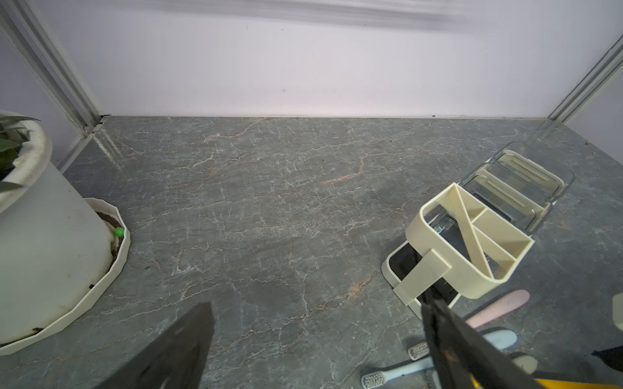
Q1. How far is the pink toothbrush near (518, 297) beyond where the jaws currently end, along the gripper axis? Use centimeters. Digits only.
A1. 12.8

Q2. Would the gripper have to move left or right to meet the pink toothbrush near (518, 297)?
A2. right

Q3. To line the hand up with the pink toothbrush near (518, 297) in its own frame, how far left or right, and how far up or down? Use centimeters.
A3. 25.8 right, then 14.9 down

